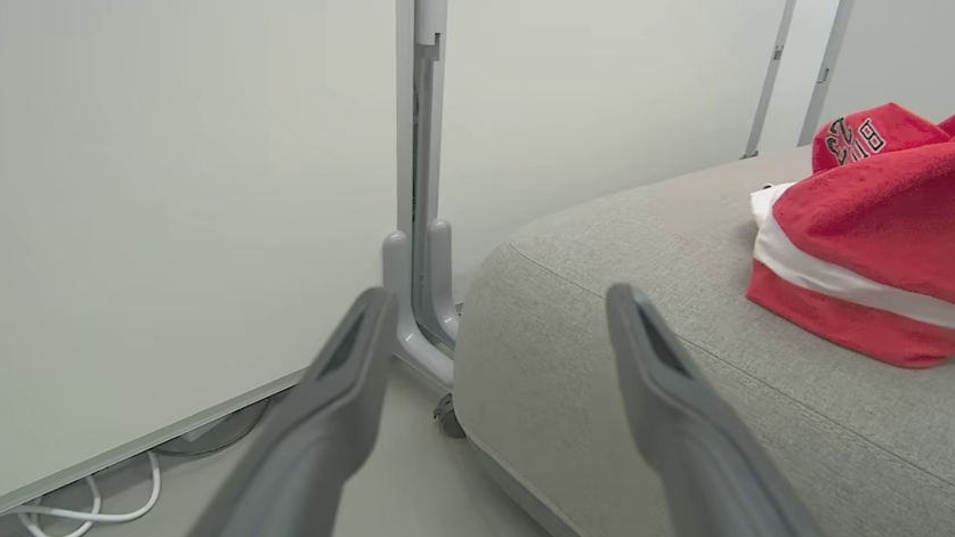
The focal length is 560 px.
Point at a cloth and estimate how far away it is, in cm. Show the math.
Pixel: (907, 245)
Endpoints: (918, 366), (932, 123)
Span in the image = √((932 − 918)² + (366 − 123)²) = 243 px
Physical span ≈ 15.7 cm
Depth = focal length × physical span / span in the image = 560 × 15.7 / 243 = 36.2 cm
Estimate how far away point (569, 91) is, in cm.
91.9
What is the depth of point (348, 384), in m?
0.080
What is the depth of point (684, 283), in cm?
45.2
